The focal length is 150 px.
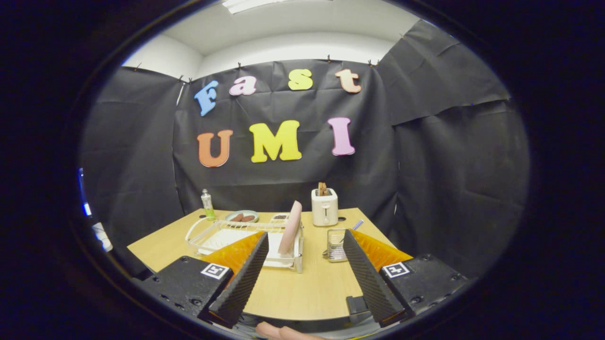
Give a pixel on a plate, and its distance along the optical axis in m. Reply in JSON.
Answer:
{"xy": [290, 227], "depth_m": 0.362}

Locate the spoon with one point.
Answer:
(358,224)

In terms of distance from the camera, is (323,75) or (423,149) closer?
(423,149)

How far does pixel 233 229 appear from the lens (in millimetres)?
618

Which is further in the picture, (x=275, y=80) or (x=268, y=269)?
(x=275, y=80)

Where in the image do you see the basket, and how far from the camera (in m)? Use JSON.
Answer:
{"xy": [335, 245], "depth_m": 0.403}

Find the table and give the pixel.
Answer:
[307, 288]

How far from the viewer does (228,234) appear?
1.800ft

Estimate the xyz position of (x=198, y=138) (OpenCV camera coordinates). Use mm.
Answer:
(-820, -312, 910)

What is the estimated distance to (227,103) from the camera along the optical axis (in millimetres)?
927

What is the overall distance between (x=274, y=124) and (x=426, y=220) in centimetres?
122.4

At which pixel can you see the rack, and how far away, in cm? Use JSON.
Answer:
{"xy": [227, 236], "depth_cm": 53.3}

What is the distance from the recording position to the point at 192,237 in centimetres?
47.2

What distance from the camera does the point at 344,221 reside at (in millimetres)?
702

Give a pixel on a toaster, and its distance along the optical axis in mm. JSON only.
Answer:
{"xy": [324, 207], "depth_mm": 679}

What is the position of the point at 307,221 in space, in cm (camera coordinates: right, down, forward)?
(0.6, 27.9, 75.0)

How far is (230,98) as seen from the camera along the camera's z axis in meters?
0.927

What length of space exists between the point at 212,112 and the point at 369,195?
1.393m

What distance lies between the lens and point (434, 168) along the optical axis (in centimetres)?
62.6

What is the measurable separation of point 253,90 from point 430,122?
123.0 cm

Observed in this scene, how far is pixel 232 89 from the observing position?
0.918 meters

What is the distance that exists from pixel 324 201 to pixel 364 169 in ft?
1.698

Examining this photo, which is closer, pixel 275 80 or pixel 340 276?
pixel 340 276
